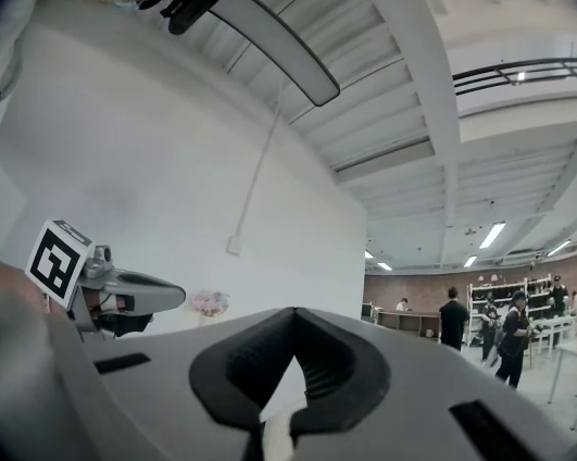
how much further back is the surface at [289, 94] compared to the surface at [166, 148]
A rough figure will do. Estimated 44 centimeters.
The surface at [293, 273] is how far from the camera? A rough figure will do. 125 centimeters, roughly.
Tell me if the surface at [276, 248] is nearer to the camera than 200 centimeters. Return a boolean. true
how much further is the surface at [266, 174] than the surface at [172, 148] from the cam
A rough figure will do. The surface at [266, 174] sits 44 centimeters further back.
